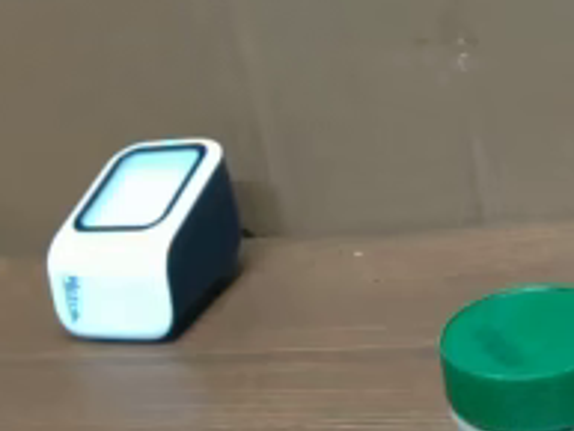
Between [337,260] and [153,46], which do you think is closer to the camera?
[337,260]

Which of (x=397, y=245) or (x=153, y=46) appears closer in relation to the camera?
(x=397, y=245)

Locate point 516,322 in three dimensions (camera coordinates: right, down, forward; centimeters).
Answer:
(8.2, 3.8, 33.9)

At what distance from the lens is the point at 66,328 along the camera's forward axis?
2.095ft

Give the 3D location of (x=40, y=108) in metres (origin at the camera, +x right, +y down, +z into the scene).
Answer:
(-0.184, -0.079, 0.748)

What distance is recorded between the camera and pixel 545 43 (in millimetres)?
579

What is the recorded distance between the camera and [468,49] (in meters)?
0.598

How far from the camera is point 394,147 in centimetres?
64.4

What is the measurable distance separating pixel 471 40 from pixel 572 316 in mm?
300

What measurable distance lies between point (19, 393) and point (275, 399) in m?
0.168

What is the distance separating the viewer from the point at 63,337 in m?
0.625

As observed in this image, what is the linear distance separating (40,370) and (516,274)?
0.955 ft

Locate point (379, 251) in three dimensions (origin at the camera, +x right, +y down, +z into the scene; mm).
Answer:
(62, 24, 634)

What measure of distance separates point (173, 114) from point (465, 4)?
22.6 cm

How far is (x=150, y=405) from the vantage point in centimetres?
51.6

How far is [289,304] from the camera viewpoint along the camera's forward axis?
0.593 meters

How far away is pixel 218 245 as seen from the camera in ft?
2.050

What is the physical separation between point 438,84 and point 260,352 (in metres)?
0.207

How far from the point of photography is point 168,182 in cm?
61.2

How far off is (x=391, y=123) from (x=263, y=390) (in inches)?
8.60
